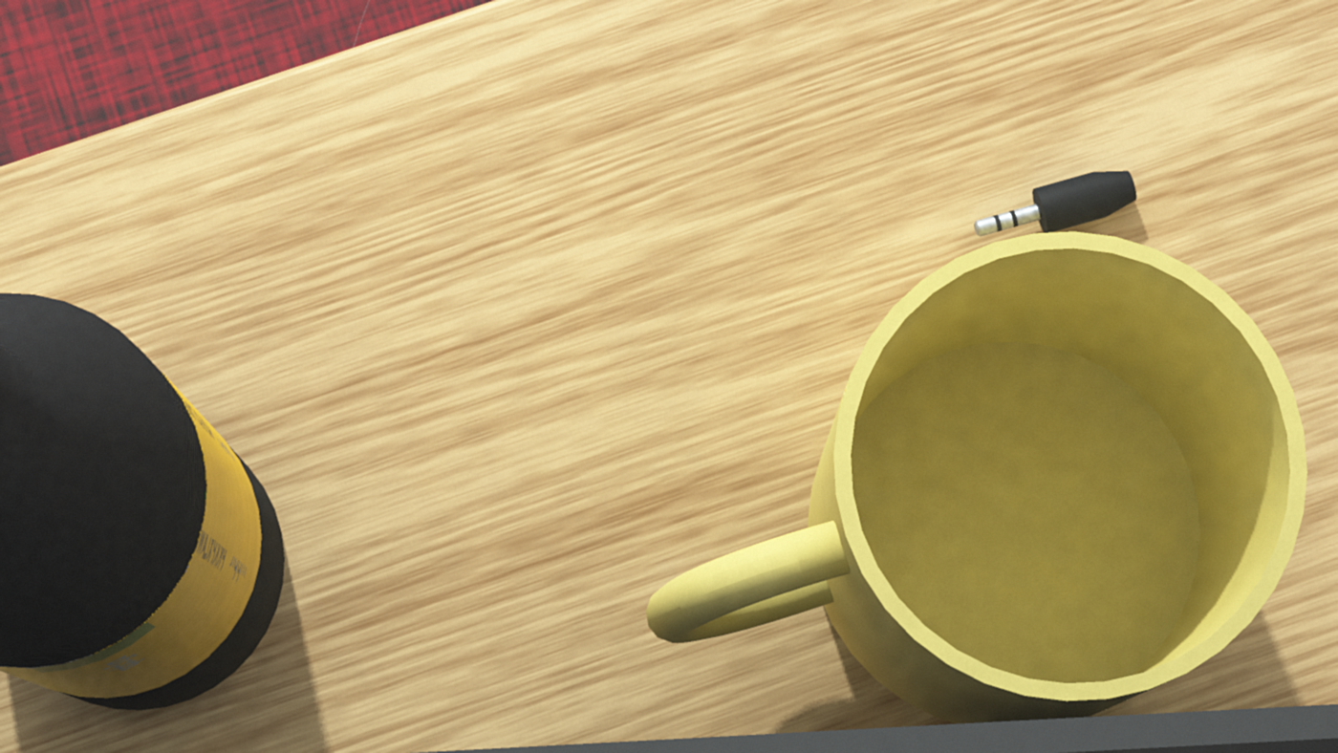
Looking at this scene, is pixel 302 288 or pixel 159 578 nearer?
pixel 159 578

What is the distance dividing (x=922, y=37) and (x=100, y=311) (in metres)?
0.182

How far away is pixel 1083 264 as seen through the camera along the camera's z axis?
0.578 meters

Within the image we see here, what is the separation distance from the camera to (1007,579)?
0.651 m

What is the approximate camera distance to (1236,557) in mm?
601

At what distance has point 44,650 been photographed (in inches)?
20.22

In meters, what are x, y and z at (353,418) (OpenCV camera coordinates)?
(-0.066, 0.009, 0.660)

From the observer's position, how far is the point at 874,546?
652 millimetres

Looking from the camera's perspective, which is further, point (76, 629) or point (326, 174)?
point (326, 174)

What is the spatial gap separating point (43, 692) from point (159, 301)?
8.4 cm

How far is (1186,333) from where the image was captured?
0.593m

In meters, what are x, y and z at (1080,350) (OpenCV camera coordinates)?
(0.085, -0.005, 0.653)

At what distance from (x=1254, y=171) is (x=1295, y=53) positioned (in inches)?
1.07

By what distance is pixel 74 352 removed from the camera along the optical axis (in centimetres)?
50.0

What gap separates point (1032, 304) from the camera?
61.8cm

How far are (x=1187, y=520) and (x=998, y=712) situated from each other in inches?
3.06

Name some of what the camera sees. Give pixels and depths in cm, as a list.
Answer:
- plug (1068, 203): 65.8 cm
